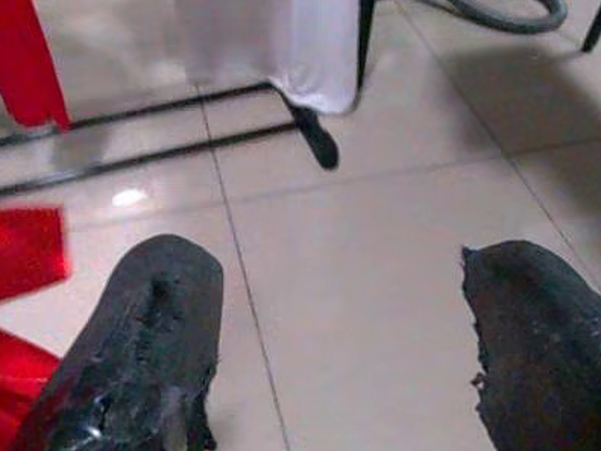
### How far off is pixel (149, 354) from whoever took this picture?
That's 0.067 meters.

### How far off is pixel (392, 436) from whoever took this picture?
That's 0.765 meters.

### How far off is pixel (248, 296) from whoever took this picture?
That's 0.890 meters.

